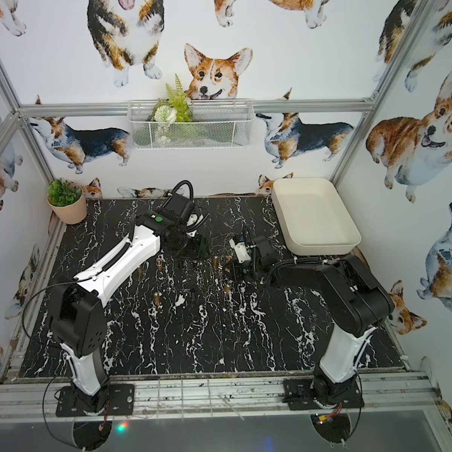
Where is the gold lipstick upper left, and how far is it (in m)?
(161, 271), 1.011 m
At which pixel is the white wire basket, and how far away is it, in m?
(162, 123), 0.859 m
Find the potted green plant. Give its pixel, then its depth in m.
(67, 199), 1.051 m
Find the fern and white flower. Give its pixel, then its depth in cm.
(172, 113), 82.7 cm
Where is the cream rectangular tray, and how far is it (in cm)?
(308, 208), 110.6 cm
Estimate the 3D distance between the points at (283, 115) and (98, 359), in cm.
94.6
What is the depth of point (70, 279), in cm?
48.2
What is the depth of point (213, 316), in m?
0.904
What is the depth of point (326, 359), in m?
0.651
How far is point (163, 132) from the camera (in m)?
0.890
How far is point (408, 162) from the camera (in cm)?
85.2
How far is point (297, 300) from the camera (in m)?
0.934
